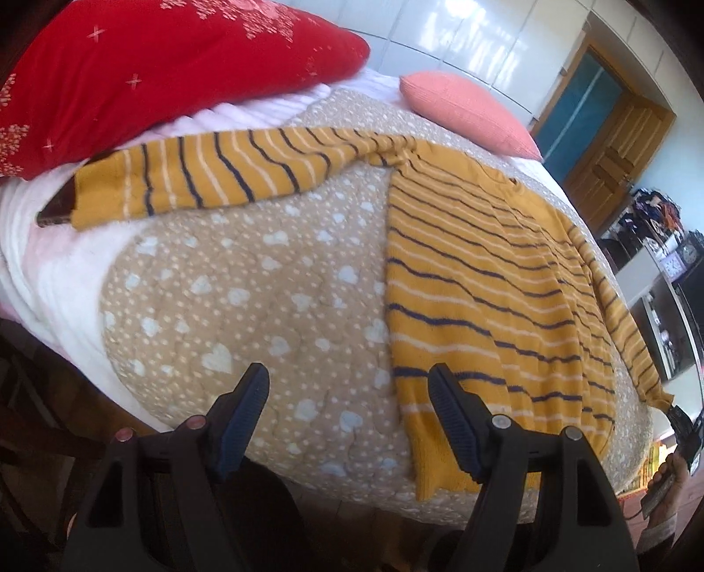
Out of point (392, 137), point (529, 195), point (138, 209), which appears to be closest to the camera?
point (138, 209)

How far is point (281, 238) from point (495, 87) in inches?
90.14

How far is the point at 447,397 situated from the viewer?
8.9 centimetres

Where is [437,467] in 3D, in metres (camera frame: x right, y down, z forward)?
(0.050, 0.096, 0.124)

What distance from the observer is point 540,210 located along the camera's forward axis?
403 millimetres

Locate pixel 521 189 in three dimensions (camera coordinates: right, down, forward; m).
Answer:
(0.330, -0.201, 0.411)

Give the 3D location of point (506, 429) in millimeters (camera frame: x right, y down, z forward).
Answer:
(48, 41, 65)

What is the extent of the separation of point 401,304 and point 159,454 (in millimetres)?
153

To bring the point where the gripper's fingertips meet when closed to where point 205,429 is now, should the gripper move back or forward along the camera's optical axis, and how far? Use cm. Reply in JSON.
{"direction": "back", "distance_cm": 6.3}

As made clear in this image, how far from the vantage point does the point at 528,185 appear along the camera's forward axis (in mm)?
513

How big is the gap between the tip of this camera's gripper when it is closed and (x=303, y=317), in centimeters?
4.2

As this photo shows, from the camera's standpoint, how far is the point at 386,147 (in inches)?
11.37

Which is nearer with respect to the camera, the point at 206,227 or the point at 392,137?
the point at 206,227

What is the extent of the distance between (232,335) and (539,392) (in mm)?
226

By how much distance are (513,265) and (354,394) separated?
226 millimetres

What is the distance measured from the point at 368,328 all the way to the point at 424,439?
0.074 metres

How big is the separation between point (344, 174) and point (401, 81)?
43.7 cm

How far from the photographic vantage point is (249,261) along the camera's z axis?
0.546 ft

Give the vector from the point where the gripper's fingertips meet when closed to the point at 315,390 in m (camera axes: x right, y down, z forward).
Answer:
(-0.017, 0.017, 0.010)

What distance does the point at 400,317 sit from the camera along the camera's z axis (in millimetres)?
164

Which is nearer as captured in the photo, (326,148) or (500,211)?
(326,148)

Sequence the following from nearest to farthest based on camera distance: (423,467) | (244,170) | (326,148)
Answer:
(423,467), (244,170), (326,148)

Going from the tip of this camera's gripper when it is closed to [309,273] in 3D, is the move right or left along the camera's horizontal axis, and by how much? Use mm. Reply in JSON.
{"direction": "left", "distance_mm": 25}

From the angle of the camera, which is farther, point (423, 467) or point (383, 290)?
point (383, 290)

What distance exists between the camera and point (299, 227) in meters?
0.198

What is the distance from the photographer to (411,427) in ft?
0.444

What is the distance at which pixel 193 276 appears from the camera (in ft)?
0.486
